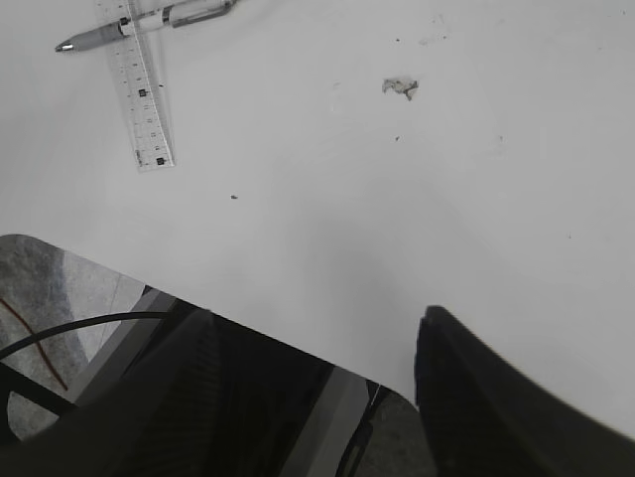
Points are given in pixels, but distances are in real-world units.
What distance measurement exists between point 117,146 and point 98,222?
60 millimetres

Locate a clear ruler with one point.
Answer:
(144, 94)

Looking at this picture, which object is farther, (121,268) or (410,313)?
(121,268)

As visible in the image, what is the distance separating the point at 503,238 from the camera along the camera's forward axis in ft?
1.09

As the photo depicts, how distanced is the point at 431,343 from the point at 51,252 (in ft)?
4.22

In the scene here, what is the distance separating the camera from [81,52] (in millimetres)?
364

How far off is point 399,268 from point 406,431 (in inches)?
34.67

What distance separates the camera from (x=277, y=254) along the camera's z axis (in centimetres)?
35.7

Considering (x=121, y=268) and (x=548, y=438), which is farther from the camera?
(x=121, y=268)

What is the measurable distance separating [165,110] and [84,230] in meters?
0.11

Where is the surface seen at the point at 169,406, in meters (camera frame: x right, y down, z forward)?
(-0.026, 0.032, 0.084)

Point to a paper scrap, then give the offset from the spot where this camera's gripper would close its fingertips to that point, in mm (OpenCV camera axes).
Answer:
[399,86], offset (56, -116, 213)

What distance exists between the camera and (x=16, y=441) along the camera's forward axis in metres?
0.47

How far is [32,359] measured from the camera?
124.4 cm

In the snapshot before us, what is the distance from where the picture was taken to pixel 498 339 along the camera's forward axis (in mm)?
338

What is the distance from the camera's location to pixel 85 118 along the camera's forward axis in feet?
1.21

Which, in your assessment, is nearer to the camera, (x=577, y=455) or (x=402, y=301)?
(x=577, y=455)

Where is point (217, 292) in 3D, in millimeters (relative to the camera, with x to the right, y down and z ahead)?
(-76, 55, 367)

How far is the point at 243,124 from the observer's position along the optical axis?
0.35 metres
